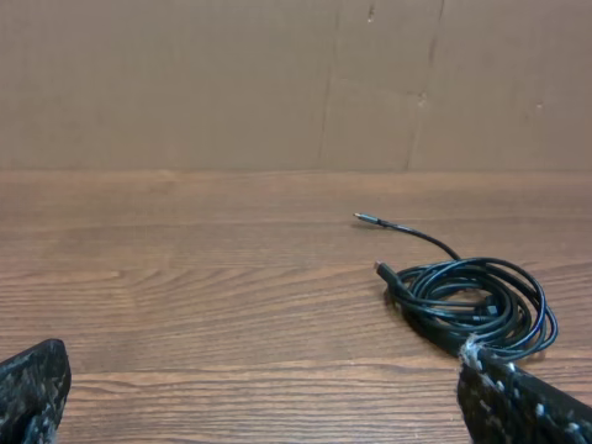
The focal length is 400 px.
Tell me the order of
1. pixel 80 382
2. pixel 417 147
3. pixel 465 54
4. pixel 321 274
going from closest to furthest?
pixel 80 382
pixel 321 274
pixel 465 54
pixel 417 147

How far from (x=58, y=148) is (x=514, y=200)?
2.174 feet

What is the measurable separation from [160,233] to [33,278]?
13.2 centimetres

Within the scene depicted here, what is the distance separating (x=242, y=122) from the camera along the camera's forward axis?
583 millimetres

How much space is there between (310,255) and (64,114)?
0.400 m

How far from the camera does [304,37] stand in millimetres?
541

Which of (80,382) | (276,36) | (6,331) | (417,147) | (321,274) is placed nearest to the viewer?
(80,382)

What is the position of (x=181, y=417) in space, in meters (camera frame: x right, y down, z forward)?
(-0.075, 0.129, 0.258)

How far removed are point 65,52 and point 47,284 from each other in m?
0.321

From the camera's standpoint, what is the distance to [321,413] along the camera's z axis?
271 millimetres

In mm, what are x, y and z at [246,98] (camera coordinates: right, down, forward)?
(-72, -176, 567)

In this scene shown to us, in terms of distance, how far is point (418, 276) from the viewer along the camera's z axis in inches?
15.09

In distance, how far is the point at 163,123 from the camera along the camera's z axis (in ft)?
1.854

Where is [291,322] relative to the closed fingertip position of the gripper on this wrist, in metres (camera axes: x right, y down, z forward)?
(0.003, 0.052, 0.247)

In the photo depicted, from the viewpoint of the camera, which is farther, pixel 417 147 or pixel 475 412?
pixel 417 147

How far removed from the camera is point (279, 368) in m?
0.300

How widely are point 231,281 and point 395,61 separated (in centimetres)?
40.2

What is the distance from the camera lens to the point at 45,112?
531mm

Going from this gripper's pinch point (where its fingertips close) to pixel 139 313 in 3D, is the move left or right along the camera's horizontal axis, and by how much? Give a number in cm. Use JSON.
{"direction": "left", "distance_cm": 12.7}

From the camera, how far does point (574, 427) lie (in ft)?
0.210

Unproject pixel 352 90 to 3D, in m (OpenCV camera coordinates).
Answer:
(0.080, -0.191, 0.588)

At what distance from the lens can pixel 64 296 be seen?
1.131 ft

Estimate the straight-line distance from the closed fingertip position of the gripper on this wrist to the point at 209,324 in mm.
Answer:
250

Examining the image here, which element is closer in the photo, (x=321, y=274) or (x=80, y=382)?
(x=80, y=382)

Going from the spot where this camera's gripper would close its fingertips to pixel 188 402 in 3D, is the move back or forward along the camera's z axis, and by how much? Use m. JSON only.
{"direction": "forward", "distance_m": 0.172}

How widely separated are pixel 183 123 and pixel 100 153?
13.1 centimetres

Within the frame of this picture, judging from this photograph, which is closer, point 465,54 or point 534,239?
point 534,239
